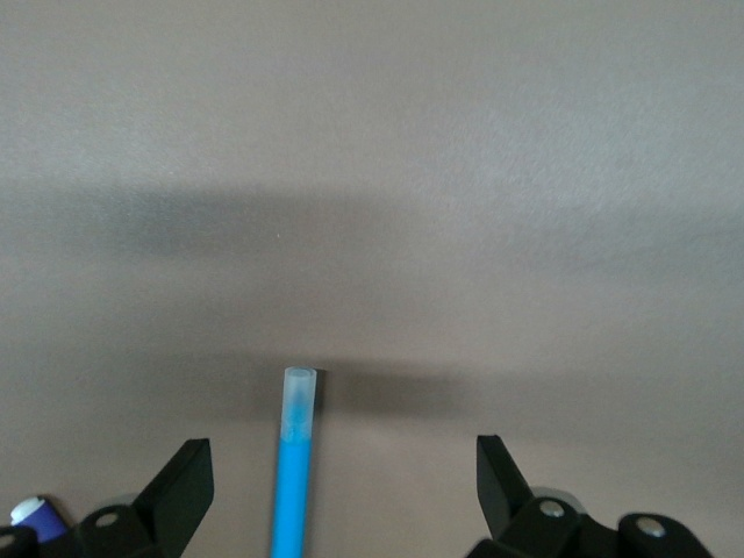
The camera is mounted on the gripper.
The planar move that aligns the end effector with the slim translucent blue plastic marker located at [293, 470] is 2.9 cm left and 3.9 cm down.
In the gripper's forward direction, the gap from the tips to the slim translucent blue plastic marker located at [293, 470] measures 5.2 cm.
